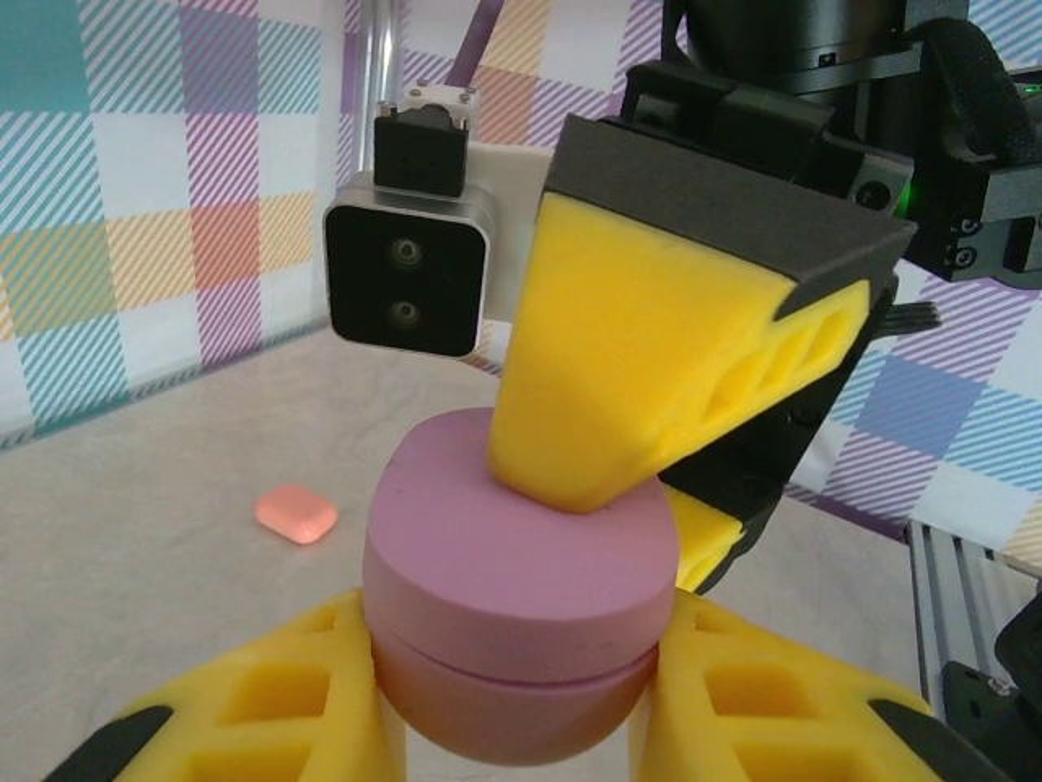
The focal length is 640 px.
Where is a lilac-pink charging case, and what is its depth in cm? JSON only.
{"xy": [518, 615], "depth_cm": 6.2}
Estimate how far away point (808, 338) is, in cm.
9.0
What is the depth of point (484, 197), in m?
0.165
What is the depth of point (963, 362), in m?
0.611
